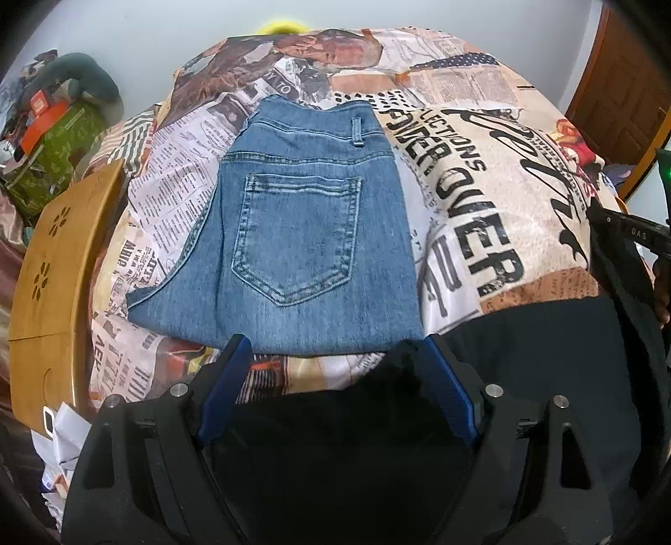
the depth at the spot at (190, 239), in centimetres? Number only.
22.4
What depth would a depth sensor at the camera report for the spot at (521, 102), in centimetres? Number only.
29.5
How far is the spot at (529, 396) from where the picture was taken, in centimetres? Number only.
10.5
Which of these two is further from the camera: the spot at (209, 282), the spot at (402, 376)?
spot at (209, 282)
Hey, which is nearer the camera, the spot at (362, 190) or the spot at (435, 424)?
spot at (435, 424)
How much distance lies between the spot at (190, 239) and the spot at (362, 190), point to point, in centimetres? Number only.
17.3
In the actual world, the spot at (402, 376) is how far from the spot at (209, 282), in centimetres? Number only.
16.8
